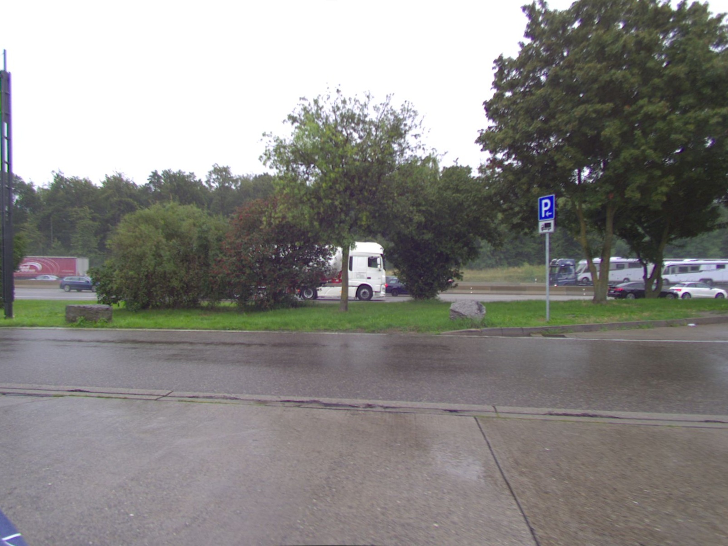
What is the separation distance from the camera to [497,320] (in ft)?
38.4

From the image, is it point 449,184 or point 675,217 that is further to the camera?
point 675,217

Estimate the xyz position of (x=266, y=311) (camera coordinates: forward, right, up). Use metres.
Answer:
(16.69, -3.62, -1.39)

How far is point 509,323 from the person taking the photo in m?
11.5

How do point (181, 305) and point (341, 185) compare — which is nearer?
point (341, 185)

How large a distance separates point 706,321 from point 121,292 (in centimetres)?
1905

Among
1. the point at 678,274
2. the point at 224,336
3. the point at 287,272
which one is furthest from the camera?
the point at 678,274

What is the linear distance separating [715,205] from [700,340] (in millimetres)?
10857

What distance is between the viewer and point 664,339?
10093mm

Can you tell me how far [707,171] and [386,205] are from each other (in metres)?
10.1

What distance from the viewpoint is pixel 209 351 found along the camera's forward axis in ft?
55.6

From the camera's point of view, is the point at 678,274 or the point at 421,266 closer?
the point at 421,266

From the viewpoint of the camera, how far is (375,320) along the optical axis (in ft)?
41.5

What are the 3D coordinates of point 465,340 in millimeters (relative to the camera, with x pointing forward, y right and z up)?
(9834, 2145, -1388)

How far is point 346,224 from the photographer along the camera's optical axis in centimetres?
1500

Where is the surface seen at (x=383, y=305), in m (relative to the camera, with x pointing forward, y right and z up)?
(17.02, 0.70, -1.15)

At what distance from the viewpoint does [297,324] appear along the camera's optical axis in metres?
12.6

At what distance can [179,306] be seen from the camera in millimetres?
17577

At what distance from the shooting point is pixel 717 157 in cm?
1380

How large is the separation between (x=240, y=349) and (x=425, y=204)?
8.34 m

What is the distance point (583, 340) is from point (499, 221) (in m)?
10.1

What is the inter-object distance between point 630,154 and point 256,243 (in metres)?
12.2

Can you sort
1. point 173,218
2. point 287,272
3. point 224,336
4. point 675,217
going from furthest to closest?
point 675,217
point 173,218
point 287,272
point 224,336
